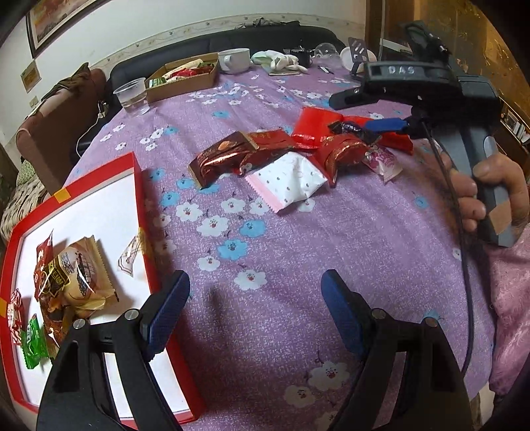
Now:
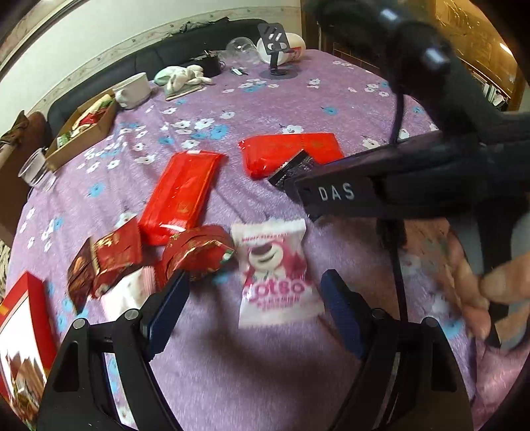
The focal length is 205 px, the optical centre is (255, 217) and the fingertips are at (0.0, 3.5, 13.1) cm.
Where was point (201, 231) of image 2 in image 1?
[351, 137]
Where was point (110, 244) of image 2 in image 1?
[264, 137]
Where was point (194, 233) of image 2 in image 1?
[346, 137]
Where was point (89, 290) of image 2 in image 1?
[229, 167]
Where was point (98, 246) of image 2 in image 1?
[253, 135]
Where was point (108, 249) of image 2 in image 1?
[263, 139]
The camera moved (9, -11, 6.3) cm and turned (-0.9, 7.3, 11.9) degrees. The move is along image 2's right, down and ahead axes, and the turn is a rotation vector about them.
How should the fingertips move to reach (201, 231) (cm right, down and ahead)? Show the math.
Match in image 1: (351, 137)
Lens distortion: too large to triangulate
Depth by eye ≈ 12.7 cm
Right of the camera = (x - centre x) × depth / focal length = (201 - 255) × 12.7 / 205 = -3.3 cm
Down from the camera = (y - centre y) × depth / focal length = (231 - 217) × 12.7 / 205 = 0.9 cm
Offset = (right, down, depth) - fingertips = (-3.3, 0.9, 12.7) - (0.0, 3.5, 13.1) = (-3.3, -2.6, -0.4) cm
Between the fingers? no
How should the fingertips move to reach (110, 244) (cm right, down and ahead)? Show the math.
Match in image 1: (264, 137)
Lens distortion: too large to triangulate
Depth by eye ≈ 14.1 cm
Right of the camera ≈ -12.3 cm
Down from the camera ≈ 2.3 cm
Offset = (right, down, depth) - fingertips = (-12.3, 2.3, 14.1) - (0.0, 3.5, 13.1) = (-12.3, -1.2, 1.0) cm
Between the fingers? no
